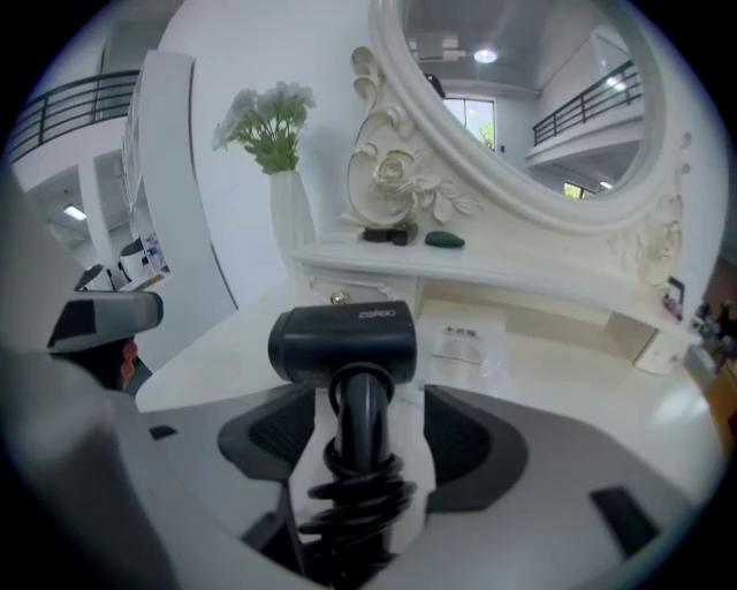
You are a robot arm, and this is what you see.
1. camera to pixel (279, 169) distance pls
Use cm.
About 22.0 cm
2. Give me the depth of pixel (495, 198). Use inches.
About 7.4 in
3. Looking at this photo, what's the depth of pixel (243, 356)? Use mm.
About 190 mm
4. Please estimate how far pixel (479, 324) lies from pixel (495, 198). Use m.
About 0.173 m
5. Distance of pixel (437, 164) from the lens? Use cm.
About 20.2 cm
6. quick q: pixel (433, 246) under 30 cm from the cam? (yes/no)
Yes
